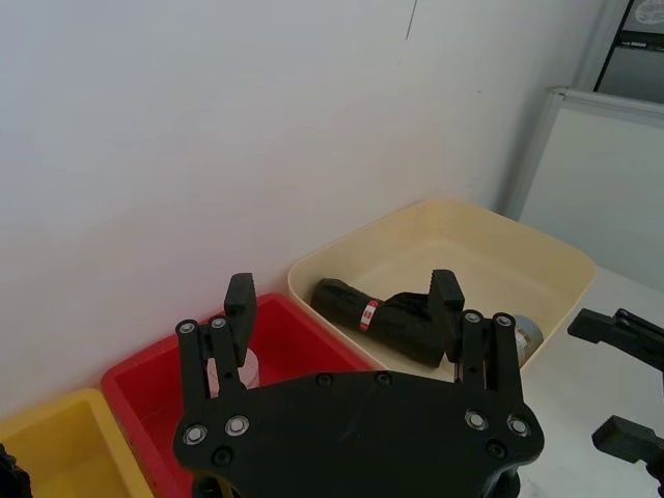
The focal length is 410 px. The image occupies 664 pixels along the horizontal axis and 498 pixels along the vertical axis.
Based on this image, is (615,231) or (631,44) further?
(631,44)

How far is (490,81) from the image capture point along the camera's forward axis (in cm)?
66.6

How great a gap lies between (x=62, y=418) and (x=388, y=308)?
1.055 feet

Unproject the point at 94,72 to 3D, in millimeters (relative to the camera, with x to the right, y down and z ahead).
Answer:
(-144, -108, 245)

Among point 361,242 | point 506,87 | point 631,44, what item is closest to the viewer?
point 361,242

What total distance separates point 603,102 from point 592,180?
0.459 feet

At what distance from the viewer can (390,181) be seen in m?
0.578

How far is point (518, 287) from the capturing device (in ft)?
1.958

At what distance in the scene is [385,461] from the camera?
95 mm

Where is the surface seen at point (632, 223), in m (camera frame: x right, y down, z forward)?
(0.559, -0.050, 0.749)

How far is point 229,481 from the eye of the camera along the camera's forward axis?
9.1 centimetres

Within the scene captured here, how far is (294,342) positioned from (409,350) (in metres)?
0.132

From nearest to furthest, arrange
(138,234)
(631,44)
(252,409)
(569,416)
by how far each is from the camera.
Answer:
(252,409), (138,234), (569,416), (631,44)

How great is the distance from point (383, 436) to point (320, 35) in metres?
0.360

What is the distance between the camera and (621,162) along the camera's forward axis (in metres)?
0.724

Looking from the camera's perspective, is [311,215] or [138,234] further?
[311,215]

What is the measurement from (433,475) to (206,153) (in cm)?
30.1

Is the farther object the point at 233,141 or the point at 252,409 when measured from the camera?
the point at 233,141

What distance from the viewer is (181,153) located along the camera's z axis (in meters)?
0.314

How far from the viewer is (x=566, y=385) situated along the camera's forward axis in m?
0.481

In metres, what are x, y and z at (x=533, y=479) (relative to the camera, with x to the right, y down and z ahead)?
(0.188, 0.213, 0.374)

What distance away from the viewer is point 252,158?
14.67 inches

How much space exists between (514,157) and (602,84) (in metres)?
0.270
